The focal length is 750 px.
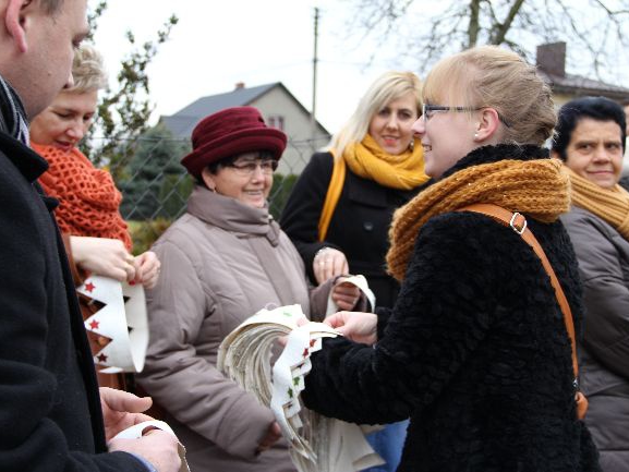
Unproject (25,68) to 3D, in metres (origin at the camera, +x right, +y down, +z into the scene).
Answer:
(-0.46, -0.26, 1.19)

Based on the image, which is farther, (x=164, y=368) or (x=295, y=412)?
(x=164, y=368)

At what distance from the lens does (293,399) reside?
206 cm

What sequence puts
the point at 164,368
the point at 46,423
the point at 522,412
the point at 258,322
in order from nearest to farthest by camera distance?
the point at 46,423, the point at 522,412, the point at 258,322, the point at 164,368

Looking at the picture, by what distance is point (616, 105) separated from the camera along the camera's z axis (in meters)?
3.44

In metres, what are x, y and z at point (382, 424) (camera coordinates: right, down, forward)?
(0.18, 0.51, 2.05)

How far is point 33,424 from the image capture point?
101 cm

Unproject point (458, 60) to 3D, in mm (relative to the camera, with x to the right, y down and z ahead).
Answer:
(395, -482, 2070)

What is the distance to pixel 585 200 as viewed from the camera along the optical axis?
3.32m

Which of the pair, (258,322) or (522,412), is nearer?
(522,412)

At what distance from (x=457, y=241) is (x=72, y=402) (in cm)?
98

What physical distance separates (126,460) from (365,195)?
2.52 meters

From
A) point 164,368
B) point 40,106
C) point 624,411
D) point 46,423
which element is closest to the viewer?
point 46,423

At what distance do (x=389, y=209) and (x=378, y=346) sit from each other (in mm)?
1754

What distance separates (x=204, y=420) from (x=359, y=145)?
160 cm

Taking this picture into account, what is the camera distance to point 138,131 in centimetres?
424

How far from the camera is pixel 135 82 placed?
13.5 ft

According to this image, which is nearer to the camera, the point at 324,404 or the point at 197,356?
the point at 324,404

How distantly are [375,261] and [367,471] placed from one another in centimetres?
97

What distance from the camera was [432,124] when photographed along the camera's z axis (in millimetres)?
2097

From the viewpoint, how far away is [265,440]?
253cm

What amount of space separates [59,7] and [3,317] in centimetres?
52

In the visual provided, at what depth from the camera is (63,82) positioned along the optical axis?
1.27 meters
